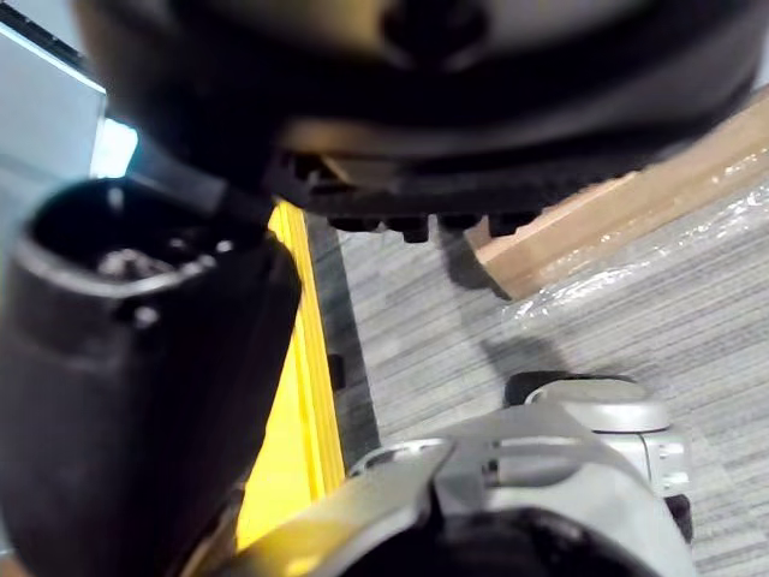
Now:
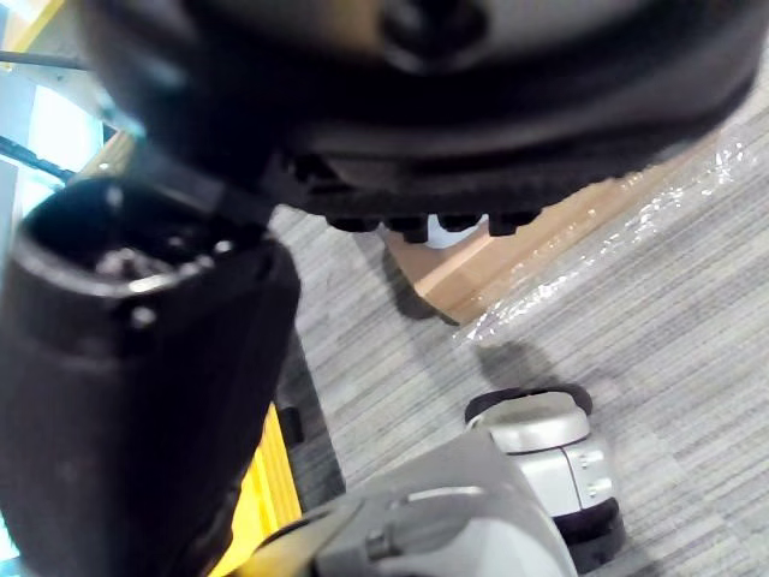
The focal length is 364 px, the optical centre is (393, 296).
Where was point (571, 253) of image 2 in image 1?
[645, 240]
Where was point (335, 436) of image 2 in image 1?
[374, 388]
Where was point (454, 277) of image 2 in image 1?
[519, 248]
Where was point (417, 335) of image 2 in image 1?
[465, 305]
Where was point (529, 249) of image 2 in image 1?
[600, 231]
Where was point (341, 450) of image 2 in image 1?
[378, 401]
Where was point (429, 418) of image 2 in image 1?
[467, 387]
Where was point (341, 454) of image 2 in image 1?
[378, 405]
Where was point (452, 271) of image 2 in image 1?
[517, 242]
